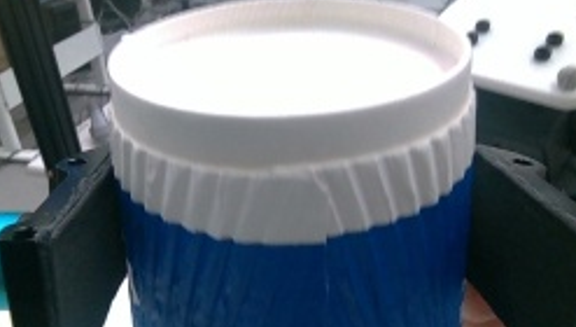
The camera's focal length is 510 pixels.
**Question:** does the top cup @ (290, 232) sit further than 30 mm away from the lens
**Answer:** Yes

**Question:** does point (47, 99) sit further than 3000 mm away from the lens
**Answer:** No

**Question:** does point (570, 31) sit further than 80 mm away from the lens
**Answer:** Yes

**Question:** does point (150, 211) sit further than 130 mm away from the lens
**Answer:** No

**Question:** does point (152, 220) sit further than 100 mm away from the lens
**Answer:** No

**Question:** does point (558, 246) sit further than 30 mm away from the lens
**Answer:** Yes

